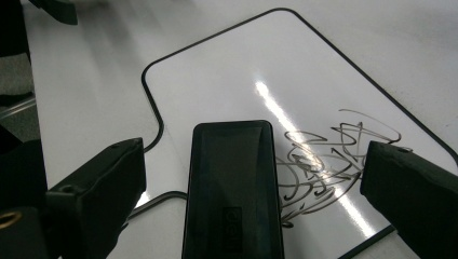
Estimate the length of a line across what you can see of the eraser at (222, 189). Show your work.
Physical size ~ 4.8 cm
Endpoints: (188, 189), (278, 189)
Size in the image = 278 - 188 = 90 px
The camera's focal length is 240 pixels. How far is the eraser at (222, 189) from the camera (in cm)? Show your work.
Distance = focal length * physical size / size in the image = 240 * 4.8 / 90 = 12.8 cm
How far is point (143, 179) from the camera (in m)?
0.084
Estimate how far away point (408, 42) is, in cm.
20.1
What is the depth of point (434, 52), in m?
0.193
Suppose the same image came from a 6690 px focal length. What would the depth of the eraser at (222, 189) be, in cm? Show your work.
Distance = focal length * physical size / size in the image = 6690 * 4.8 / 90 = 356.8 cm
